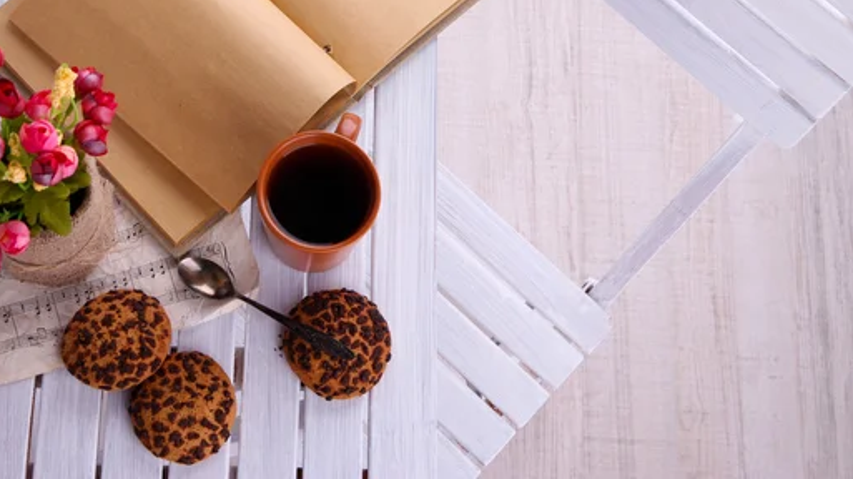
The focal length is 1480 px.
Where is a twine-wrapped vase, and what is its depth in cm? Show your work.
Pixel: (72, 246)
Opposite edges: (30, 281), (112, 195)
Apparent span = √((112 − 30)² + (281 − 195)²) = 119 px
Real span ≈ 7.8 cm
Depth = focal length × real span ÷ apparent span = 1480 × 7.8 ÷ 119 = 97.0 cm
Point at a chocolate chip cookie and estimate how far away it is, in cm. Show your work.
Pixel: (346, 330)
Opposite edges: (336, 290), (343, 398)
Apparent span = √((343 − 336)² + (398 − 290)²) = 108 px
Real span ≈ 7.5 cm
Depth = focal length × real span ÷ apparent span = 1480 × 7.5 ÷ 108 = 102.8 cm
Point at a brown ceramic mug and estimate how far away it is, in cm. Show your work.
Pixel: (318, 197)
Opposite edges: (298, 270), (343, 115)
Apparent span = √((343 − 298)² + (270 − 115)²) = 161 px
Real span ≈ 11.0 cm
Depth = focal length × real span ÷ apparent span = 1480 × 11.0 ÷ 161 = 101.1 cm
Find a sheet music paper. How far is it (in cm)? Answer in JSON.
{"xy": [44, 311], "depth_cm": 104.1}
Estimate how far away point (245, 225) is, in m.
1.076
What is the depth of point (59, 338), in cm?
103.4
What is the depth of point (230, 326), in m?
1.056
